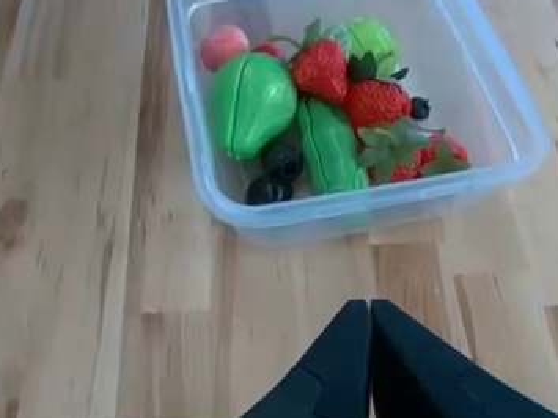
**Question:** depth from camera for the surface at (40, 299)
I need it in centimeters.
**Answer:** About 27.1 centimetres

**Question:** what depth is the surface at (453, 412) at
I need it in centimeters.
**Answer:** About 5.9 centimetres

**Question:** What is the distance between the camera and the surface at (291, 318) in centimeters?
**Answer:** About 26.6 centimetres

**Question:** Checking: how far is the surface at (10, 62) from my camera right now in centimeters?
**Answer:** About 35.3 centimetres

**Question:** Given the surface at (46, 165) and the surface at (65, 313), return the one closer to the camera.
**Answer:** The surface at (65, 313)

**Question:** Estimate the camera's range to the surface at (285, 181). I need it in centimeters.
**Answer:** About 30.0 centimetres

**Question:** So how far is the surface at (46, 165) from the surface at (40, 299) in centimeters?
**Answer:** About 8.4 centimetres

